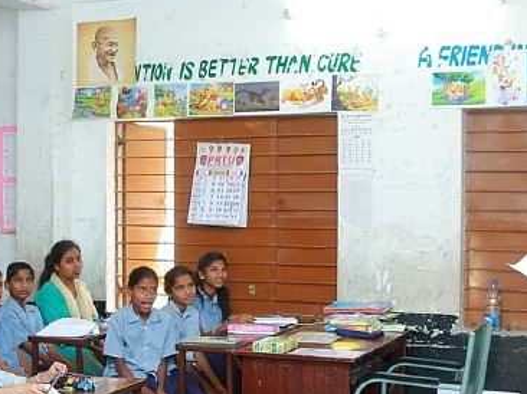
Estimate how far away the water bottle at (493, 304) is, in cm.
591.0
